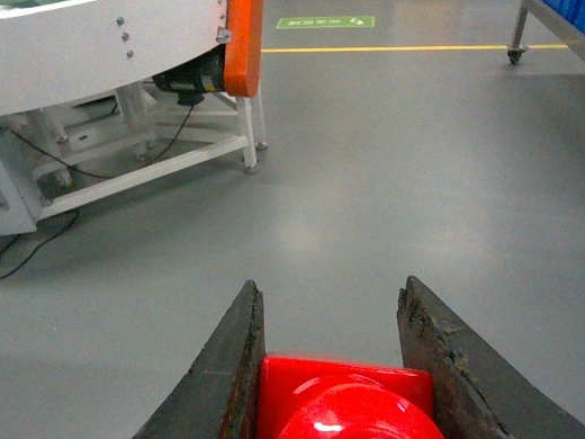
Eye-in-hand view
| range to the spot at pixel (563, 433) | 2.4 in. |
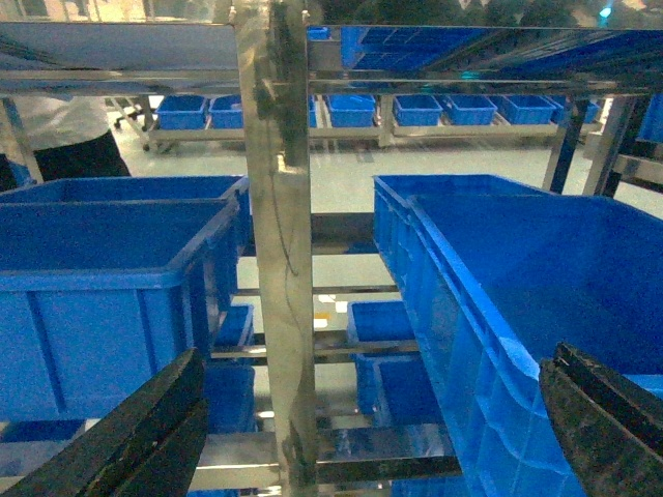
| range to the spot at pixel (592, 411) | 3.2 in. |
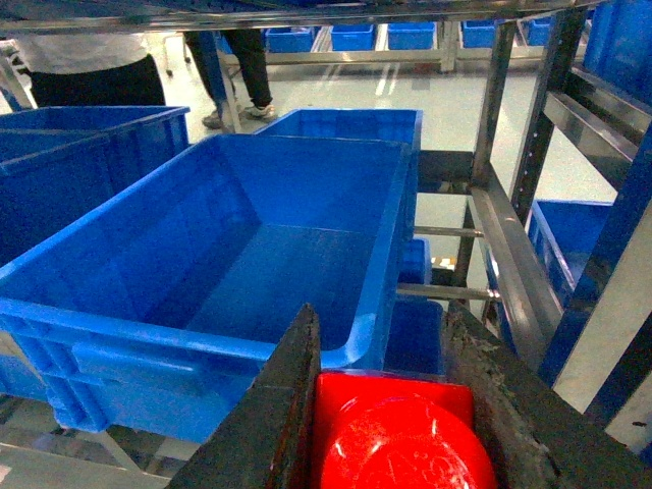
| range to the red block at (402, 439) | 2.6 in. |
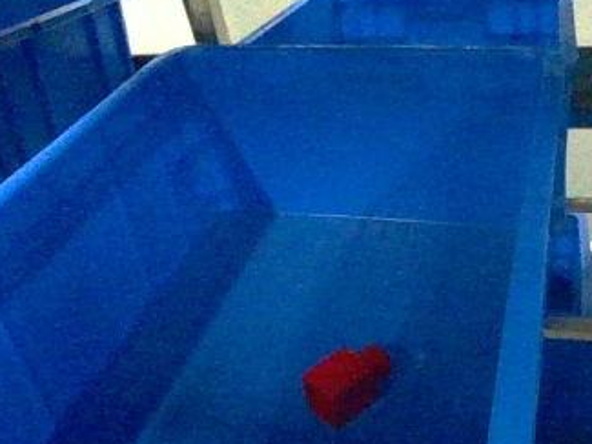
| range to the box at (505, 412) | 9.8 in. |
